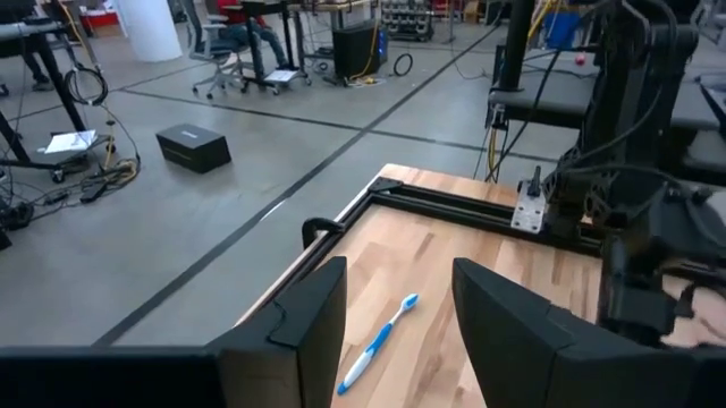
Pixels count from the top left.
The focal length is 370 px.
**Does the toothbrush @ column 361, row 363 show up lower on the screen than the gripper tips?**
Yes

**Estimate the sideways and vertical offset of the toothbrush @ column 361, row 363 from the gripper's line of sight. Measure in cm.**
Left 1.7 centimetres, then down 28.9 centimetres

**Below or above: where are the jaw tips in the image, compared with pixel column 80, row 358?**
Above

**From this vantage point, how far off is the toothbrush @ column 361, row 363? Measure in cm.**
46.4 centimetres

